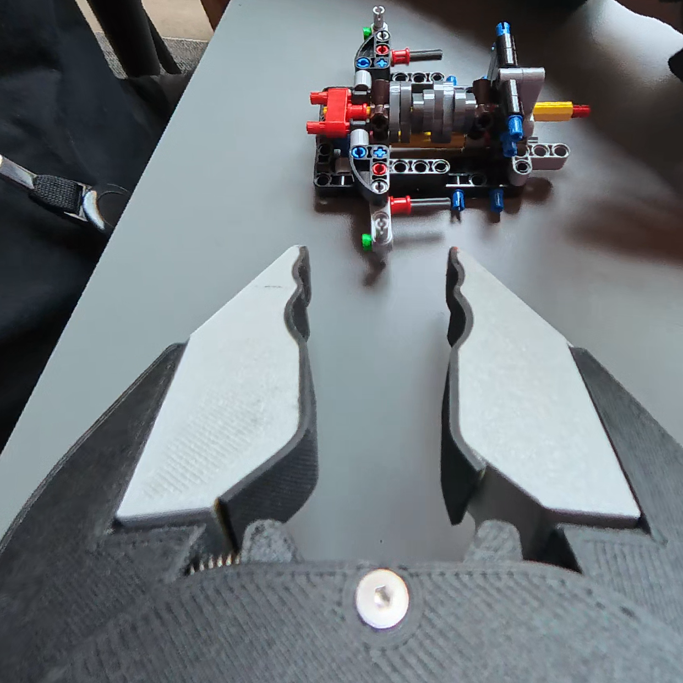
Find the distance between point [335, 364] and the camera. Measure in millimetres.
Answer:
168mm
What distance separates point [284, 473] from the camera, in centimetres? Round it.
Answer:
7cm
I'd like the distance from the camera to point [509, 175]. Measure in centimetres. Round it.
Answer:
17cm
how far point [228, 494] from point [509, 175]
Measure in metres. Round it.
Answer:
0.16m
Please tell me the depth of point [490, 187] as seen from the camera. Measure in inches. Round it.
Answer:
7in
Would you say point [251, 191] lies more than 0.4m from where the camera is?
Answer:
No
